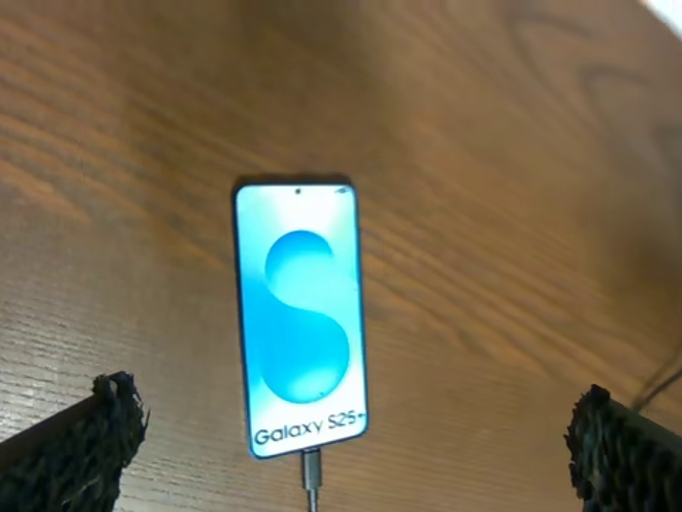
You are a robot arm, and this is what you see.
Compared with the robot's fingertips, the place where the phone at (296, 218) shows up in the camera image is higher.
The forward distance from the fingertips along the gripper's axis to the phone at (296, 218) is 18 centimeters.
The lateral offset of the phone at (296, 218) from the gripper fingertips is 3 centimeters to the left.
